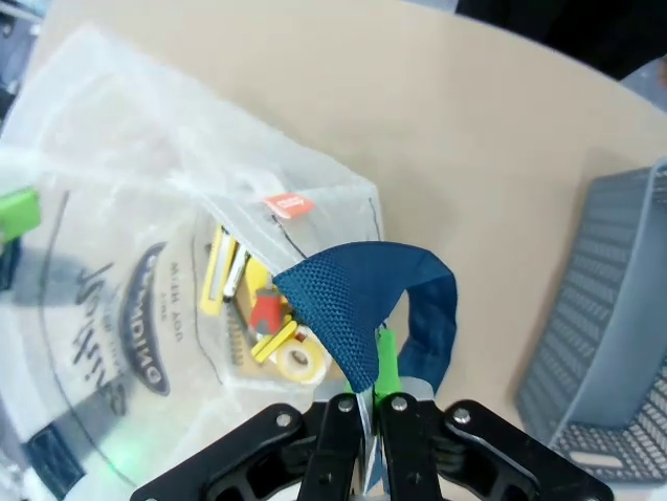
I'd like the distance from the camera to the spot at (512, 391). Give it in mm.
about 375mm
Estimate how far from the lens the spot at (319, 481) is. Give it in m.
about 0.072m
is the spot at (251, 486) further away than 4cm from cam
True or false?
true
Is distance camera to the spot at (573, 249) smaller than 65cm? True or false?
true
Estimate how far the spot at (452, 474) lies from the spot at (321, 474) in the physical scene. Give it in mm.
about 44mm
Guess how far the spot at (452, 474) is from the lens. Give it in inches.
about 3.6in
